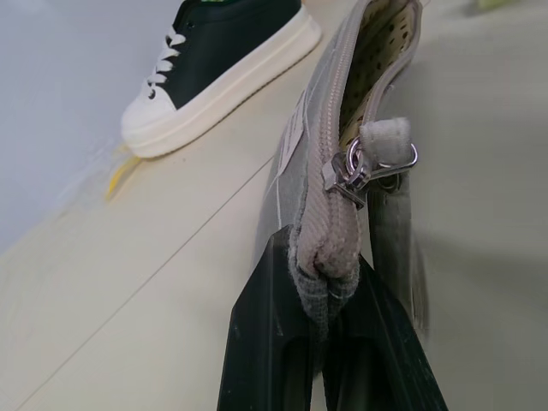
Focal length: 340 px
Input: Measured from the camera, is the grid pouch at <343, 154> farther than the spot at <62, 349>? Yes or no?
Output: No.
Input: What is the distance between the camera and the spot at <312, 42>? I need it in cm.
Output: Roughly 36.0 cm.
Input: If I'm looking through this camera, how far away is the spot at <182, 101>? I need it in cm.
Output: Roughly 35.0 cm.
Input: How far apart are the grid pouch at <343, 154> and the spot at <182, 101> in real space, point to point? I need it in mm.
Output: Roughly 313 mm.
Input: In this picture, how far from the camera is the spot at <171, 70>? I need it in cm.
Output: Roughly 34.7 cm.
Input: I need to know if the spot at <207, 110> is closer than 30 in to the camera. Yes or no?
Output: Yes.
